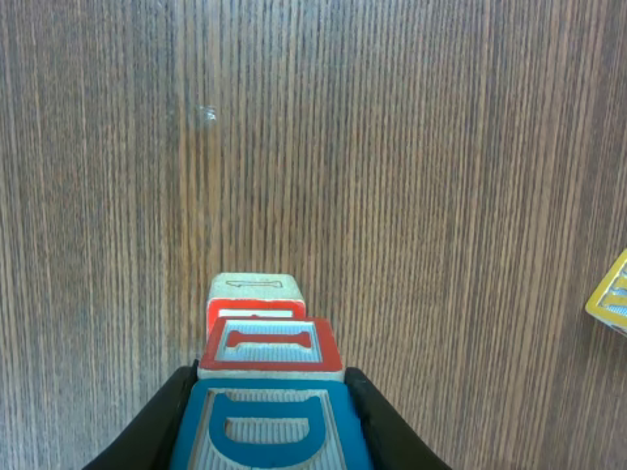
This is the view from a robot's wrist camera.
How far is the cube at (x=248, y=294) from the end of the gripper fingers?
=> ~1.7in
